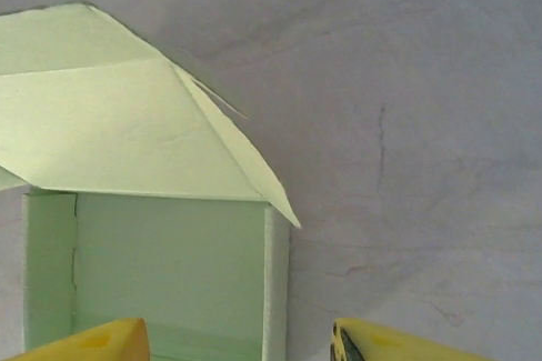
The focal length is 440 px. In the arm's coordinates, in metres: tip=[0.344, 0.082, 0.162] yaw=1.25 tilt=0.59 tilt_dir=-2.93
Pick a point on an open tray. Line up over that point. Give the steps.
Open tray: at (170, 264)
Where the gripper would land: (327, 251)
Error right in the image ≈ -0.095 m
Error up in the image ≈ -0.012 m
Image right, in the arm's axes = (cos(yaw), sin(yaw)) = (cos(1.25), sin(1.25)) = (0.315, 0.949)
Image up, in the arm's axes = (-sin(yaw), cos(yaw)) = (-0.949, 0.315)
Move = error right × image right + error up × image up = -0.095 × (0.315, 0.949) + (-0.012) × (-0.949, 0.315) = (-0.019, -0.094) m
New position = tip + move = (0.344, 0.082) + (-0.019, -0.094) = (0.325, -0.012) m
Length of the move = √((-0.019)² + (-0.094)²) = 0.096 m
Lined up already (within 0.02 m)? 0.096 ≥ 0.02, so no
